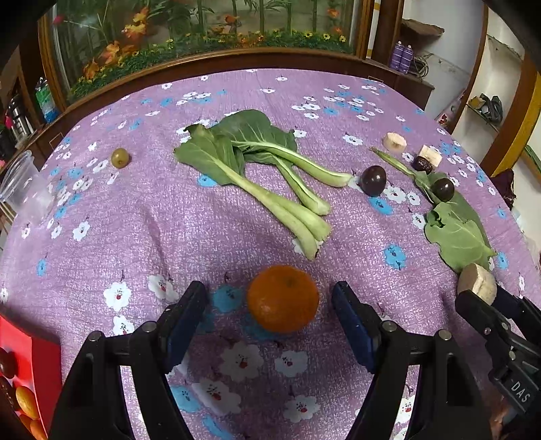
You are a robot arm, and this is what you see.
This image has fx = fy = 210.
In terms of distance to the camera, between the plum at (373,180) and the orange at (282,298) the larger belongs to the plum.
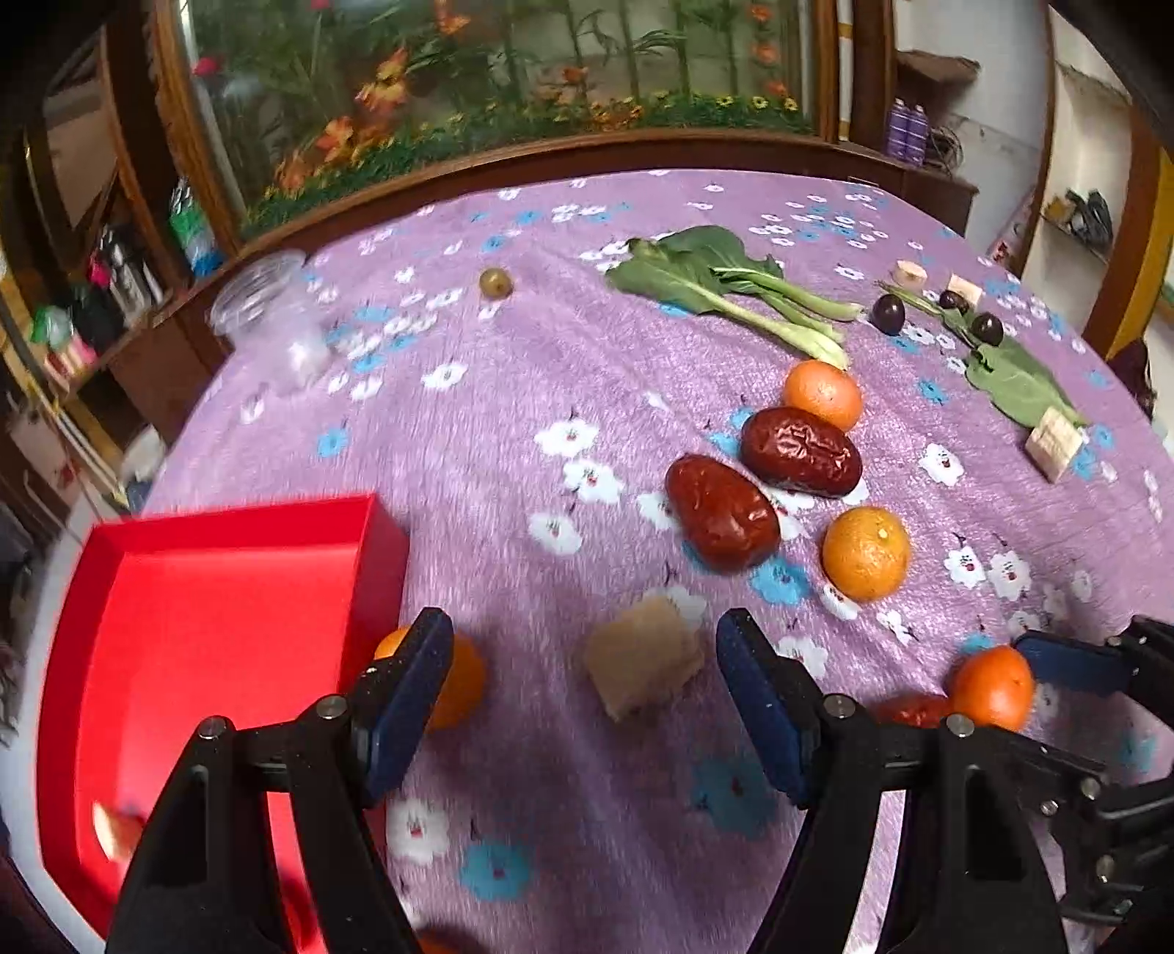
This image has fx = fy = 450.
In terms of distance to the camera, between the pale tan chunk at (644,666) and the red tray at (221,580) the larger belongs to the red tray.
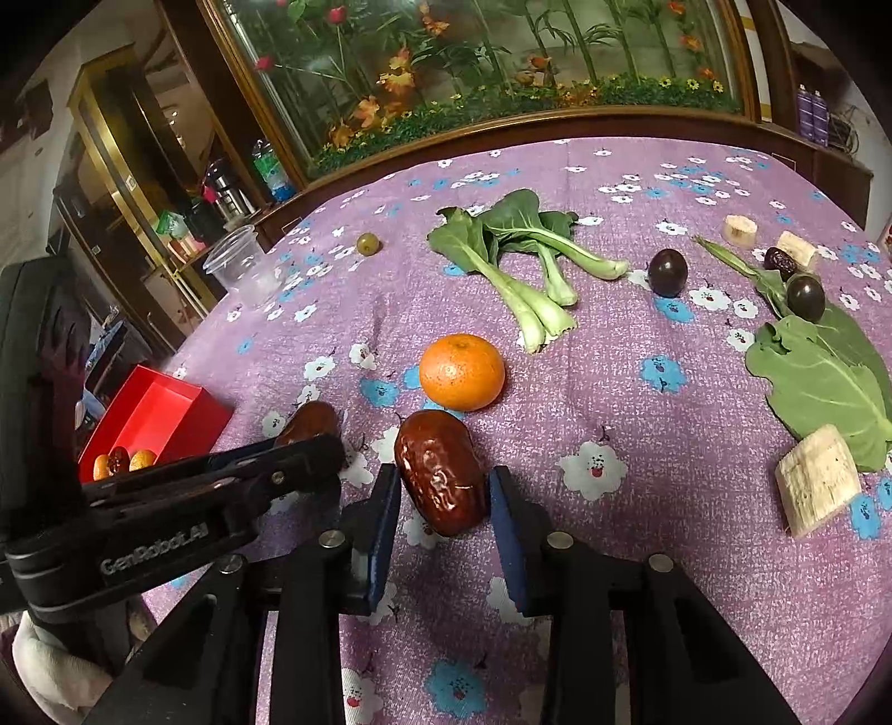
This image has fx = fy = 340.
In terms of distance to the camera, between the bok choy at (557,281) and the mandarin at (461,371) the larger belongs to the bok choy.
